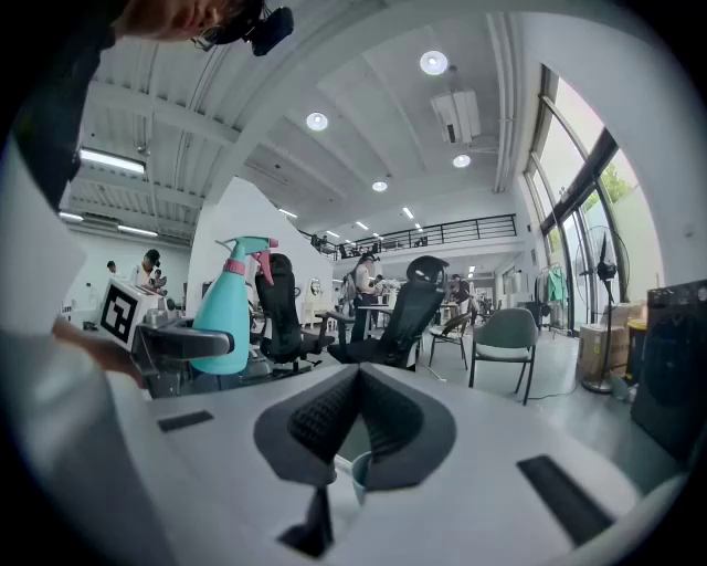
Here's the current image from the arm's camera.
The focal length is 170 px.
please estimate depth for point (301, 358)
4.4 feet.
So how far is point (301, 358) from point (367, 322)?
3.3 feet.
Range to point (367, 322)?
6.9 feet.
